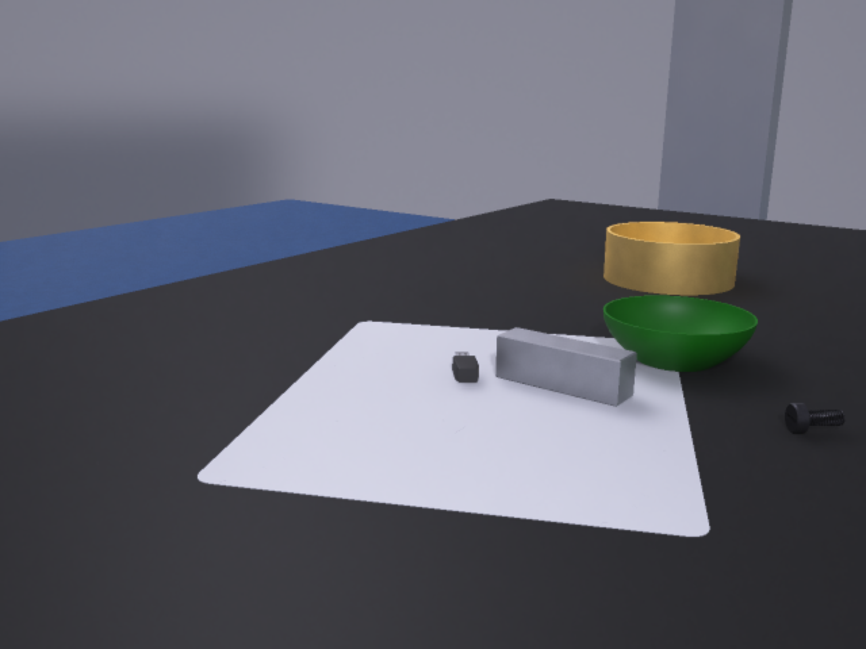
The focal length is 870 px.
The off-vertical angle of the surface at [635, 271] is 0 deg.
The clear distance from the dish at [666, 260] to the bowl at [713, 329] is 129 mm.
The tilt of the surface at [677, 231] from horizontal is 90 deg.
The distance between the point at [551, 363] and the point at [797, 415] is 127 mm.
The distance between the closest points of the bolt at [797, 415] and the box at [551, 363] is 78 mm.
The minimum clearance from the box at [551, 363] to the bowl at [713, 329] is 32 mm.
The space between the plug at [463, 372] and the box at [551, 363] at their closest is 10 mm.
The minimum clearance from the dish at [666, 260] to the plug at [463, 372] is 246 mm.
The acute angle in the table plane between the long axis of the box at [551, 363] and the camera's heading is 54 deg.
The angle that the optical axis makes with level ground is 16 deg.
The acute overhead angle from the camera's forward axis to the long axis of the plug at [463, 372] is 5 deg.
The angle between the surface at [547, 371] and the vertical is 0 deg.
